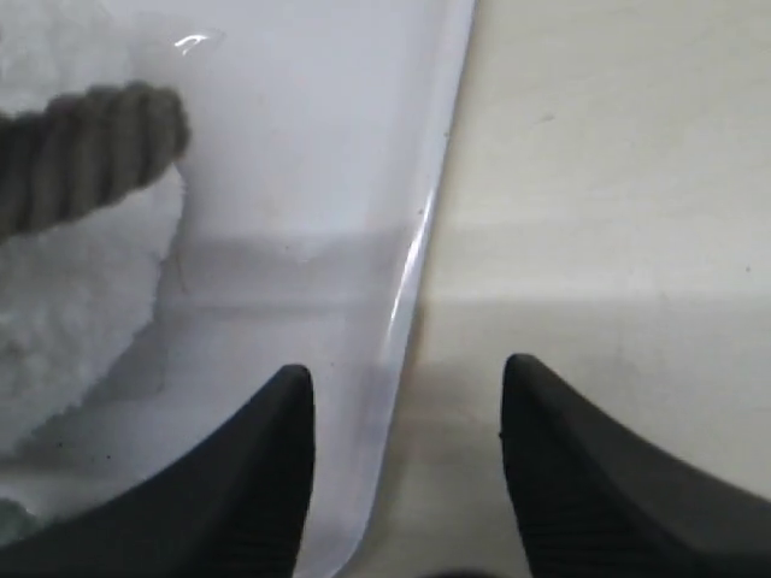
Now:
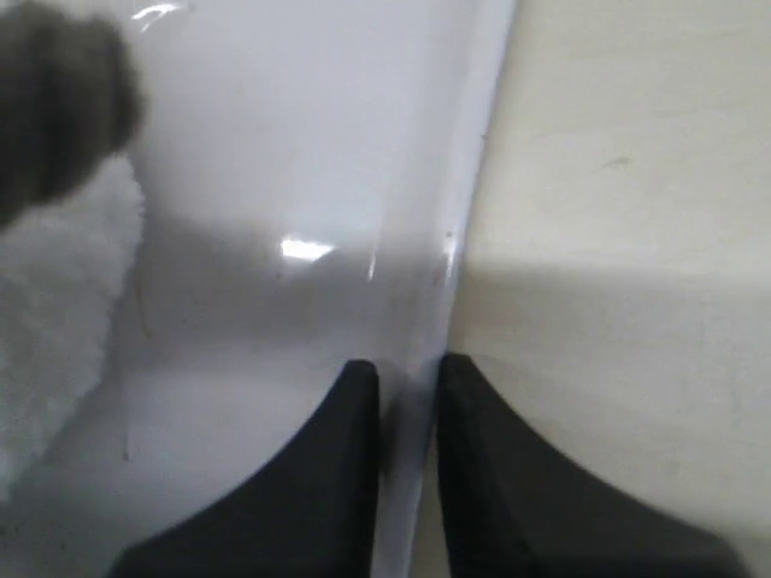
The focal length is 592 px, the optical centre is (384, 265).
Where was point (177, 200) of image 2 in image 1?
[215, 202]
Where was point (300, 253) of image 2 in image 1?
[314, 229]
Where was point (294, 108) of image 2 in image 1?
[298, 120]
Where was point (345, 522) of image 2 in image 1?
on the gripper
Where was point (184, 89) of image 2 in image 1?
[213, 117]
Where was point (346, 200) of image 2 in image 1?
[345, 183]
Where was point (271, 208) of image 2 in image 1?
[288, 198]
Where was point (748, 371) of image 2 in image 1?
[670, 270]
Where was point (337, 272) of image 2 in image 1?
[345, 240]
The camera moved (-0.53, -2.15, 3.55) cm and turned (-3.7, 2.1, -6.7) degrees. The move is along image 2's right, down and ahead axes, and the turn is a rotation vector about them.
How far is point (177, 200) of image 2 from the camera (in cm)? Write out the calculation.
Match in image 1: (215, 202)
Lens distortion: small
With the camera's turn undone = (215, 202) rotated by (3.7, -2.1, 6.7) degrees = (200, 141)
Disparity in y = 141 - 200 = -59 px
Pixels from centre = 141 - 265 = -124 px
Depth = (focal length * move down - pixels from centre * move ahead) / disparity = (592 * (-2.15) - (-124) * 3.55) / (-59) = (-1272.8 - (-440.2)) / (-59) = -832.6 / (-59) = 14.1 cm
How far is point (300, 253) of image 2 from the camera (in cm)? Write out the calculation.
Match in image 1: (314, 229)
Lens distortion: small
With the camera's turn undone = (314, 229) rotated by (3.7, -2.1, 6.7) degrees = (298, 181)
Disparity in y = 181 - 253 = -72 px
Pixels from centre = 181 - 265 = -84 px
Depth = (focal length * move down - pixels from centre * move ahead) / disparity = (592 * (-2.15) - (-84) * 3.55) / (-72) = (-1272.8 - (-298.2)) / (-72) = -974.6 / (-72) = 13.5 cm
